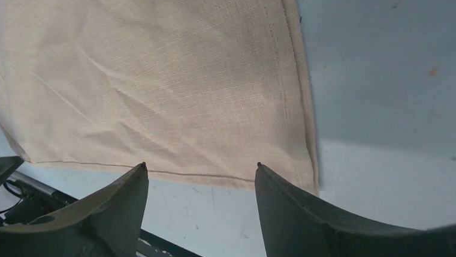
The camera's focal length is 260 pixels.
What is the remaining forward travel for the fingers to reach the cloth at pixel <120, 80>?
0.087 meters

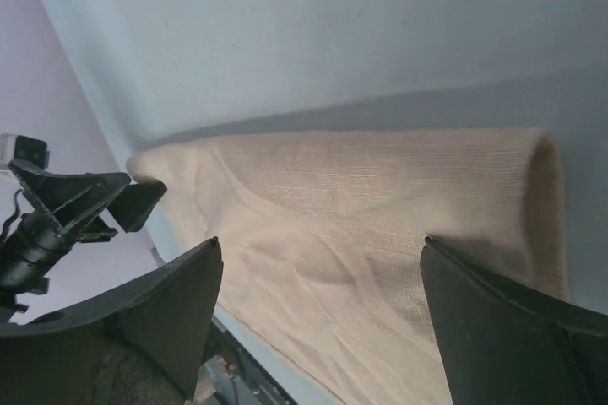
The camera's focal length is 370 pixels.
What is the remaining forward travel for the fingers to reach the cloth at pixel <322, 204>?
0.033 meters

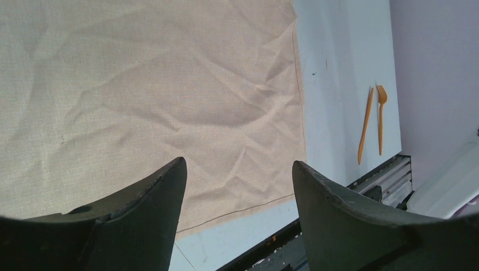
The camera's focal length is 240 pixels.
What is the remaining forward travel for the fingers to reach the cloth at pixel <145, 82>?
0.145 meters

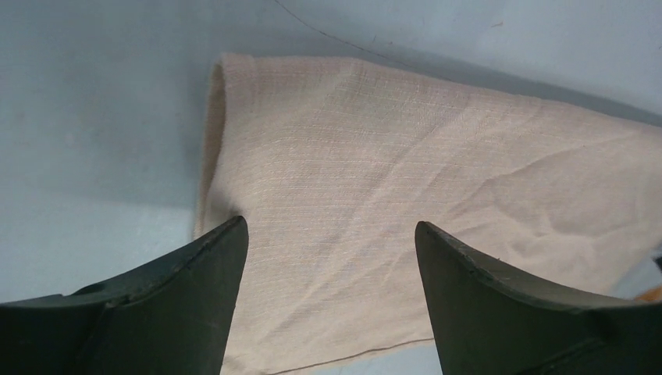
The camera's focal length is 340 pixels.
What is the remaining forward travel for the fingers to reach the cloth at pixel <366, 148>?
0.034 meters

